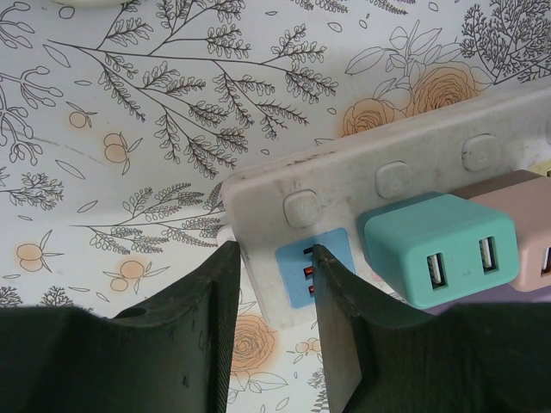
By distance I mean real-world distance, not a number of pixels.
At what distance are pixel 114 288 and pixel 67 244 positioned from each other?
0.105 feet

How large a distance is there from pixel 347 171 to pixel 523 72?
4.60 inches

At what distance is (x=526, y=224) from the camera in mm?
115

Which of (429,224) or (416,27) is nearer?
(429,224)

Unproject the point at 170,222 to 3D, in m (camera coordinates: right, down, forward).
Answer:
(-0.051, 0.008, 0.169)

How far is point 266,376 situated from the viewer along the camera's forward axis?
21.1cm

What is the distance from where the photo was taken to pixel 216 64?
14.9cm

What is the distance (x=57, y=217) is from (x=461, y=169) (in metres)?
0.188

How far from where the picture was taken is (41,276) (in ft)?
0.548

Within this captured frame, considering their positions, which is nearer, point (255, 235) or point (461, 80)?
point (255, 235)

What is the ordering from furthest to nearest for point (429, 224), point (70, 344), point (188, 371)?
point (429, 224)
point (188, 371)
point (70, 344)

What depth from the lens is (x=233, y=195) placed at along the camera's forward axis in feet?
0.460

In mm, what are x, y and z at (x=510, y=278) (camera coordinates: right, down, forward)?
(80, 24, 112)

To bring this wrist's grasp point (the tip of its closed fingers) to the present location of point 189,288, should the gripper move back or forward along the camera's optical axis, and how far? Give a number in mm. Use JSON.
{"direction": "back", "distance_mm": 58}

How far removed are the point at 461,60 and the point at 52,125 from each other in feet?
0.638

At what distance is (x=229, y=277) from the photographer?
115 mm

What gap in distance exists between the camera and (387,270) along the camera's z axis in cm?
12.1

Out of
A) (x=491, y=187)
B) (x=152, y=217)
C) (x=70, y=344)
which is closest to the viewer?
(x=70, y=344)

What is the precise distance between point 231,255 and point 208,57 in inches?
3.46

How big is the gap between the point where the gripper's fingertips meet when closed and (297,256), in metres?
0.011

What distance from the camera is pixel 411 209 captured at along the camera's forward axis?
12.9 centimetres

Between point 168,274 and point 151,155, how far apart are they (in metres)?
0.064

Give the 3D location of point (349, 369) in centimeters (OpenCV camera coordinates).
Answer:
(1.6, 3.3, 6.7)

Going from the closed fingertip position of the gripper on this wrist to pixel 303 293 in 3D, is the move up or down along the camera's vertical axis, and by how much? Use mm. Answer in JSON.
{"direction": "down", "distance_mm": 22}

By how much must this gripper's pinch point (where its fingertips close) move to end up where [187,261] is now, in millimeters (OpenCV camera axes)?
(-46, 10, 28)

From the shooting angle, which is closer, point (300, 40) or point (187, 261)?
point (300, 40)

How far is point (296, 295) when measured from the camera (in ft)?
0.517
